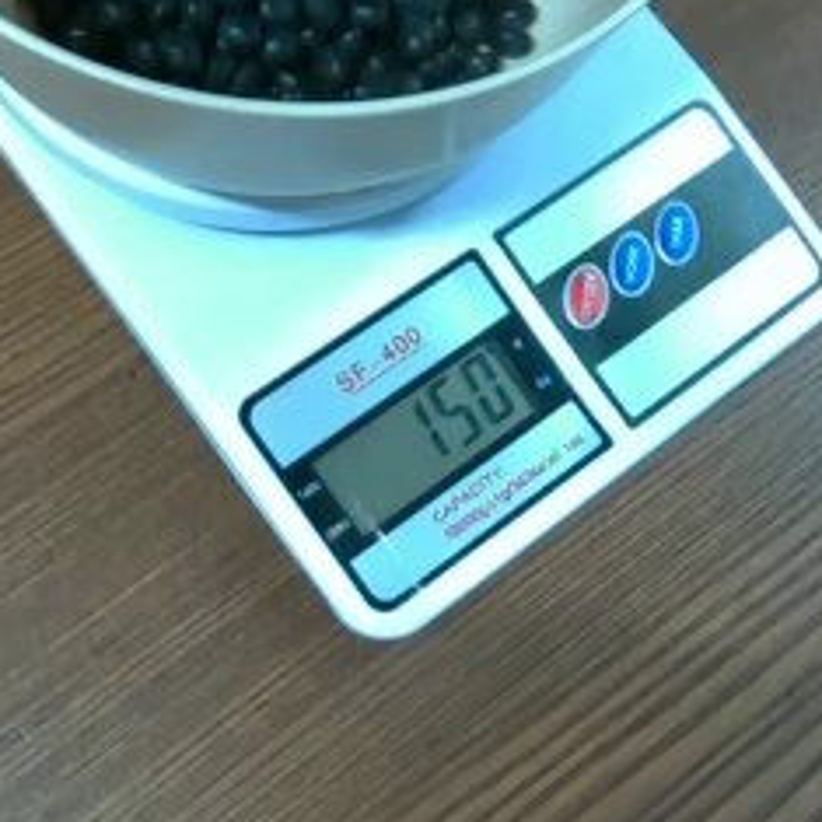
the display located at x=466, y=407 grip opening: 19 millimetres.
